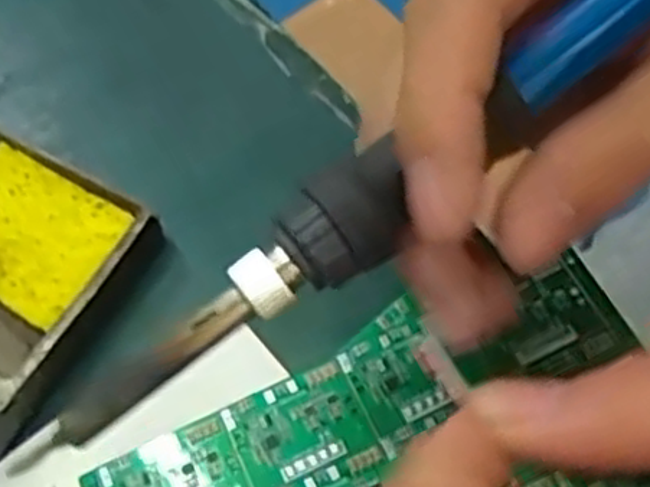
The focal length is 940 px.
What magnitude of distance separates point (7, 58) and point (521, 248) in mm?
201

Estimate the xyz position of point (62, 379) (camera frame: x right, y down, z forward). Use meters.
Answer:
(-0.072, 0.037, 0.258)

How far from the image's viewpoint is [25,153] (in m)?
0.279

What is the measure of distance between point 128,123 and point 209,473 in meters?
0.122

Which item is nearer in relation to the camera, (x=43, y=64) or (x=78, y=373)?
(x=78, y=373)

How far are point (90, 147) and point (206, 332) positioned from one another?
0.138 m

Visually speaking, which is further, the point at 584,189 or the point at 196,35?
the point at 196,35

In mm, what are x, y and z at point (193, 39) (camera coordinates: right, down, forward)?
(-45, -70, 316)

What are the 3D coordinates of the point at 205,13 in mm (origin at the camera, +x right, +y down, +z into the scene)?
(-42, -80, 319)

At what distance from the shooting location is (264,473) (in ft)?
0.788

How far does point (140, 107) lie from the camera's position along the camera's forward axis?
0.307 meters

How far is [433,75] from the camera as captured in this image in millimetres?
168

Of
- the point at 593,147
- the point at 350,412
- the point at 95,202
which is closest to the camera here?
the point at 593,147

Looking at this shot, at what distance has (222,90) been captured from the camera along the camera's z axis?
307 mm

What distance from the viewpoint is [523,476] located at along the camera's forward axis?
0.548 ft

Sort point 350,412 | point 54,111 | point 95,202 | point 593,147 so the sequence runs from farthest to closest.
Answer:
point 54,111, point 95,202, point 350,412, point 593,147

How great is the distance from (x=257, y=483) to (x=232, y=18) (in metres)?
0.159

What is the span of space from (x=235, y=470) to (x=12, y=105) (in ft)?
0.474

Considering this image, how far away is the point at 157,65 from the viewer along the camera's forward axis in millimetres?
315

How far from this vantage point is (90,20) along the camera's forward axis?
323mm

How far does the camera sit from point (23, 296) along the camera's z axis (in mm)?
260

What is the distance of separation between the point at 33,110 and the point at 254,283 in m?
0.153

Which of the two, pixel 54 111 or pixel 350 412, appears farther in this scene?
pixel 54 111
